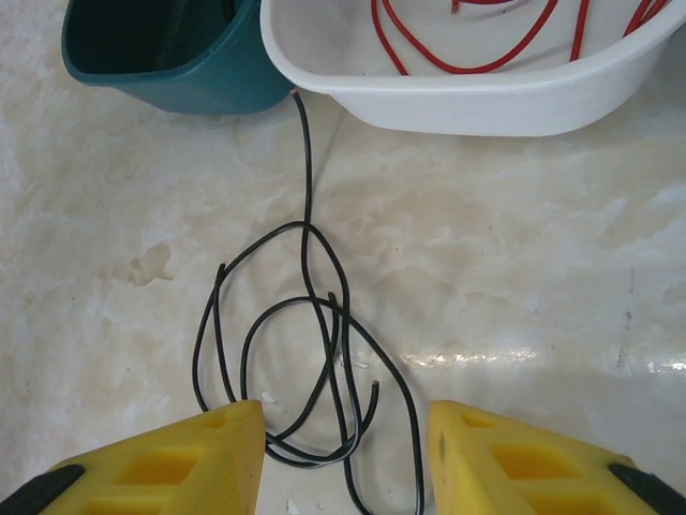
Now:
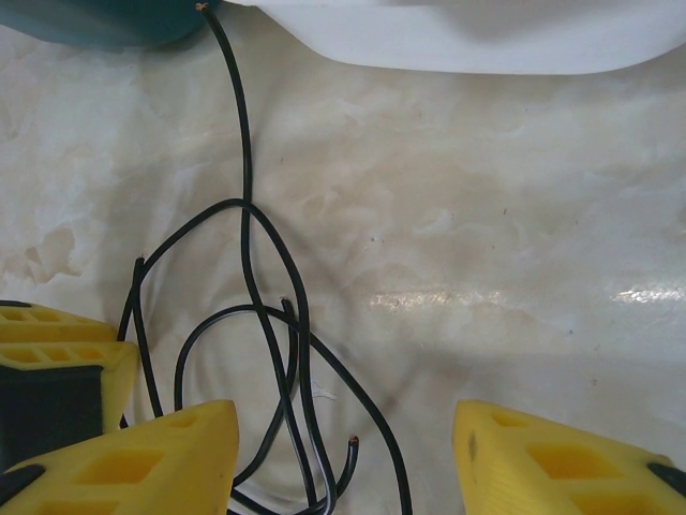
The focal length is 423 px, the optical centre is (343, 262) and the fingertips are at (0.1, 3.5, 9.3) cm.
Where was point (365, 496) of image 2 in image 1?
[385, 439]
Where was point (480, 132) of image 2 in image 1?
[474, 175]
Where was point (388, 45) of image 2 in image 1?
[410, 117]
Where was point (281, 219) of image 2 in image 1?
[331, 235]
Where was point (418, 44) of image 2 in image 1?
[429, 116]
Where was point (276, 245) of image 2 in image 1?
[328, 253]
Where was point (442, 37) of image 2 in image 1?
[443, 112]
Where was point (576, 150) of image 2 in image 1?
[538, 186]
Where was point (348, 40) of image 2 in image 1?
[385, 113]
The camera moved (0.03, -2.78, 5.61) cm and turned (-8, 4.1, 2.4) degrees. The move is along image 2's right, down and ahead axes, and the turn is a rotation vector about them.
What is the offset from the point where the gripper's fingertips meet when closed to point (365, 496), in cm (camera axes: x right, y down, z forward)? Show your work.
Same point in image 1: (385, 439)
Lens distortion: small
With the camera's turn undone = (385, 439) rotated by (8, -4.1, -2.4) degrees = (359, 371)
Disparity in y = 371 - 496 = -125 px
Pixels from centre = 371 - 262 = 109 px
Depth = (focal length * move down - pixels from centre * move ahead) / disparity = (423 * (-2.78) - 109 * 5.61) / (-125) = (-1175.94 - 611.49) / (-125) = -1787.43 / (-125) = 14.3 cm
Right of the camera = (x - centre x) * depth / focal length = (365 - 343) * 14.3 / 423 = 0.7 cm
Down from the camera = (y - centre y) * depth / focal length = (496 - 262) * 14.3 / 423 = 7.9 cm
Offset = (right, down, depth) - fingertips = (0.7, 7.9, 14.3) - (0.1, 3.5, 9.3) = (0.6, 4.4, 5.0) cm
If I closed now, would that point be between the fingertips? no
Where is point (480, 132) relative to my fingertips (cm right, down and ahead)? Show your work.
Same point in image 1: (474, 175)
Lens distortion: small
With the camera's turn undone = (474, 175) rotated by (8, -4.1, -2.4) degrees = (441, 109)
Disparity in x = 441 - 480 = -39 px
Pixels from centre = 441 - 343 = 98 px
Depth = (focal length * move right - pixels from centre * move ahead) / disparity = (423 * 0.03 - 98 * 5.61) / (-39) = (12.69 - 549.78) / (-39) = -537.09 / (-39) = 13.8 cm
Right of the camera = (x - centre x) * depth / focal length = (480 - 343) * 13.8 / 423 = 4.5 cm
Down from the camera = (y - centre y) * depth / focal length = (132 - 262) * 13.8 / 423 = -4.2 cm
Offset = (right, down, depth) - fingertips = (4.5, -4.2, 13.8) - (0.1, 3.5, 9.3) = (4.4, -7.7, 4.5) cm
If I closed now, would that point be between the fingertips? no
